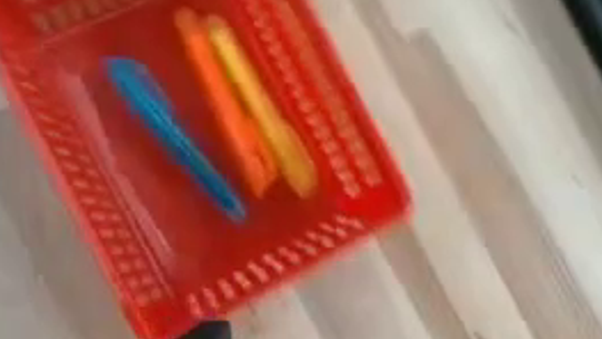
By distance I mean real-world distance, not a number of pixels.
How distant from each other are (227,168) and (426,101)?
0.10m

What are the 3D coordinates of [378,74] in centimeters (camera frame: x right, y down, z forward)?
(3.7, -4.4, 34.8)

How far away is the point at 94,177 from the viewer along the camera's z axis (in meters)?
0.31

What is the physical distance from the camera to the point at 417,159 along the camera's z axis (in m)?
0.34

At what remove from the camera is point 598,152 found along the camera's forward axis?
35.4 cm

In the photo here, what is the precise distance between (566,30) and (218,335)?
0.31 meters

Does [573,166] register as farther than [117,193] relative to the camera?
Yes

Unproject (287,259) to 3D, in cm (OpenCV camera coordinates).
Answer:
(-0.5, 3.5, 28.9)

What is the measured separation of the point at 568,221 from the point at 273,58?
15.9cm

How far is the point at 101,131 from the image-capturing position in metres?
0.33

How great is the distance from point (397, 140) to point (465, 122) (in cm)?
3.5

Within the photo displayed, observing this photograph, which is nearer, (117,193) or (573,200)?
(117,193)

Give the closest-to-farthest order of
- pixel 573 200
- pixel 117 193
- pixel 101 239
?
pixel 101 239, pixel 117 193, pixel 573 200

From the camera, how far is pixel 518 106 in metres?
0.35

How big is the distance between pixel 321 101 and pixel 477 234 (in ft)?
0.32

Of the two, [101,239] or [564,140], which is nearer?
[101,239]

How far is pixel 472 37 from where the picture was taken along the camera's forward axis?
35.6 centimetres

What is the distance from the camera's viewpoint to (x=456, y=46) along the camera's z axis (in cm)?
35.4

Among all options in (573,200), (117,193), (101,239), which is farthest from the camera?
(573,200)

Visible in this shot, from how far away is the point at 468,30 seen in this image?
14.03 inches

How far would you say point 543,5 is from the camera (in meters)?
0.36

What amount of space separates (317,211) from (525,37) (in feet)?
0.45

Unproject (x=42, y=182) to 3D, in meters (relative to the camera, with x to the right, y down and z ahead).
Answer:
(-0.108, 0.006, 0.323)
